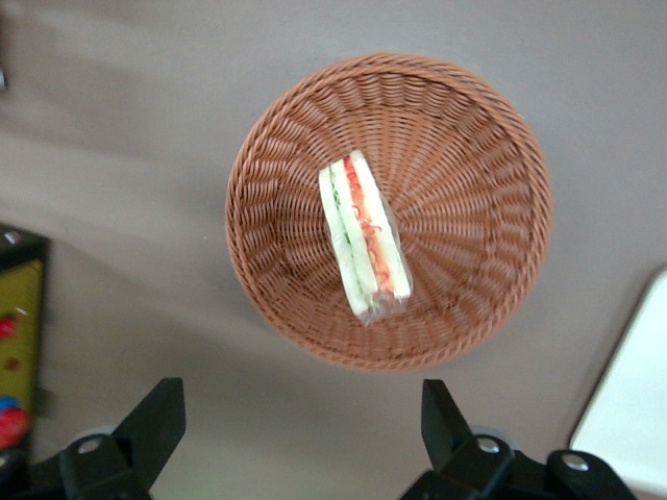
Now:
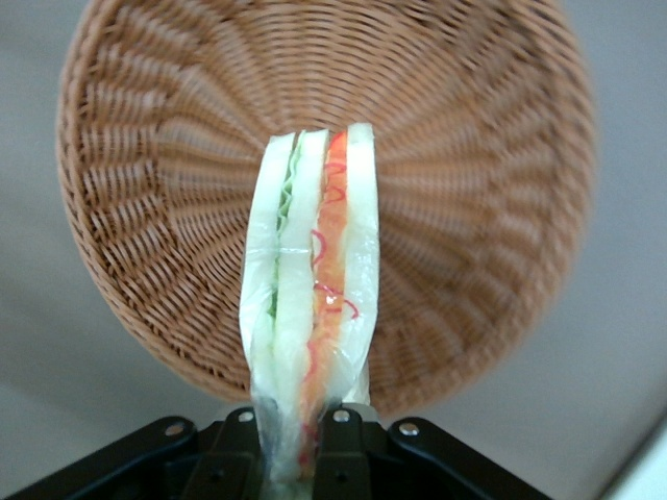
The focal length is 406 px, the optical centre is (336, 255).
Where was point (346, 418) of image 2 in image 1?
on the gripper
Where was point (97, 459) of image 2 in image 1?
on the gripper
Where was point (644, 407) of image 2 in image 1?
[609, 328]
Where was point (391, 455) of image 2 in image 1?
on the gripper
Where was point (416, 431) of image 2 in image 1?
on the gripper
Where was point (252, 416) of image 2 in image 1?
on the gripper
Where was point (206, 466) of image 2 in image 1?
on the gripper
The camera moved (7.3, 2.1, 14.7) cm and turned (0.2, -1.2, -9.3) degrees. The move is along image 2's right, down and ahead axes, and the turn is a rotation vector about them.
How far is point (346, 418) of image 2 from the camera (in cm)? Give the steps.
In image 1: it moves with the camera, so can't triangulate
Depth ~ 11.6 cm
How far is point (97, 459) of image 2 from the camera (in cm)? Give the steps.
In image 1: it moves with the camera, so can't triangulate
Depth ~ 9.8 cm
